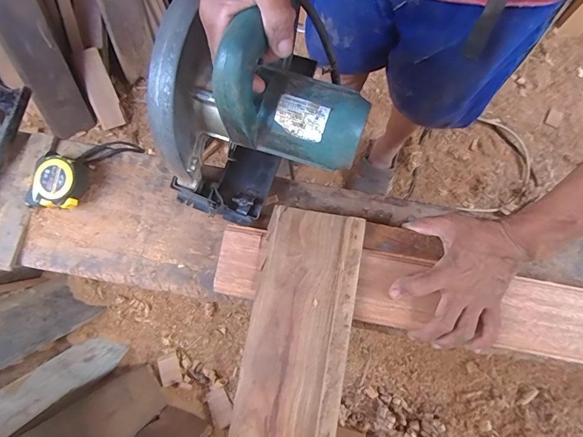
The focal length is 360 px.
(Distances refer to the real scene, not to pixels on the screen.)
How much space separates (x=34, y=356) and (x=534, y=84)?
5.269 feet

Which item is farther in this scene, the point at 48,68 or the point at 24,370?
the point at 48,68

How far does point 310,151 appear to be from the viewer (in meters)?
0.379

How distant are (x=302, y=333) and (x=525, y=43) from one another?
0.550 metres

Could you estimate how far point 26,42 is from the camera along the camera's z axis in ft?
2.815

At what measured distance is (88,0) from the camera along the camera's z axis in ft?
3.267

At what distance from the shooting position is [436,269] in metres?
0.422

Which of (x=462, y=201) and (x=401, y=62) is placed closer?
(x=401, y=62)

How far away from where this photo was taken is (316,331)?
436 mm

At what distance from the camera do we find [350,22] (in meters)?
0.628

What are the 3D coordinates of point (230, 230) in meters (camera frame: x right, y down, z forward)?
(-0.079, 0.016, 0.464)

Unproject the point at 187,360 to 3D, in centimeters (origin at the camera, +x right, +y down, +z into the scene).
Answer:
(-25.7, 34.9, 88.0)

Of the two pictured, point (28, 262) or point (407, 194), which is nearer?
point (28, 262)

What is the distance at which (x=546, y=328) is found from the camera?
1.484 feet

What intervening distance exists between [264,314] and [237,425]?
12.6cm

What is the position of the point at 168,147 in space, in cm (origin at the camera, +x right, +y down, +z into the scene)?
(-13.0, -7.4, 37.7)

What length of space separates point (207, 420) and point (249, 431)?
1.703 feet

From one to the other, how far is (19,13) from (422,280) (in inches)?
41.77

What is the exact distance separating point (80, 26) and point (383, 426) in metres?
1.280

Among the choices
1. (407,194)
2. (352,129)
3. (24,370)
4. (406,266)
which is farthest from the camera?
(407,194)

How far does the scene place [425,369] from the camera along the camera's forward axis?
2.677 feet

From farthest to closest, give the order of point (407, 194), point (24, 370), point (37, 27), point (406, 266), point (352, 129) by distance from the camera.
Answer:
1. point (407, 194)
2. point (37, 27)
3. point (24, 370)
4. point (406, 266)
5. point (352, 129)

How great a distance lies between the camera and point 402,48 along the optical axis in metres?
0.612
